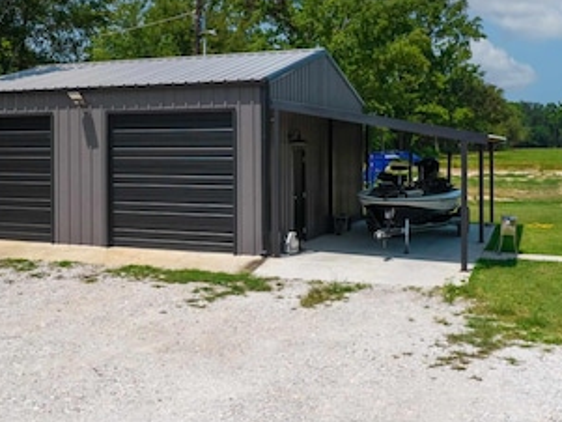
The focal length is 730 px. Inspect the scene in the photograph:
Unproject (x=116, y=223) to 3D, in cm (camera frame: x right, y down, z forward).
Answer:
(-286, 21, 1260)

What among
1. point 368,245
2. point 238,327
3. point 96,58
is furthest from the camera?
point 96,58

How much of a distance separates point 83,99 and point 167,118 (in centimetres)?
164

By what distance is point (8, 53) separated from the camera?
1918cm

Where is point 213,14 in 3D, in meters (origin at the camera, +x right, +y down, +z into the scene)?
(-2.86, -8.45, 30.75)

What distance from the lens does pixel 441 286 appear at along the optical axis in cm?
1009

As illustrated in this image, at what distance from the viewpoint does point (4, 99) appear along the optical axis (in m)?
13.1

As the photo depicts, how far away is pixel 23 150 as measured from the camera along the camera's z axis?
13072 mm

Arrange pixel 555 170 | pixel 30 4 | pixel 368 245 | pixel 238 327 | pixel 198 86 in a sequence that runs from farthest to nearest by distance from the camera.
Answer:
pixel 555 170, pixel 30 4, pixel 368 245, pixel 198 86, pixel 238 327

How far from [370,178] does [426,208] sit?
14.5 feet

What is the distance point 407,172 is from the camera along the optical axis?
1532cm

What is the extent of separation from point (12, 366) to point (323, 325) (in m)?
3.25

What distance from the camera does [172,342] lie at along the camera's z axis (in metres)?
7.20

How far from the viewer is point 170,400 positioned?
5.63m

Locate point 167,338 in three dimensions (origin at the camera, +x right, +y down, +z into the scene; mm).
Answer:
(-1133, 1255, 7322)

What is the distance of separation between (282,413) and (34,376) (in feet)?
7.02

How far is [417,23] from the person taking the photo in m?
32.8

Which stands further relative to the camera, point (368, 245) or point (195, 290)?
point (368, 245)

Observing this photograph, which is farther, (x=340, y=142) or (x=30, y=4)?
(x=30, y=4)

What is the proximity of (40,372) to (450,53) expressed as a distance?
30112 mm

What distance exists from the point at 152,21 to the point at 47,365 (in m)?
25.8

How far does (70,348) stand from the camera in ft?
22.6

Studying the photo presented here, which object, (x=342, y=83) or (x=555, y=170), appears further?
(x=555, y=170)
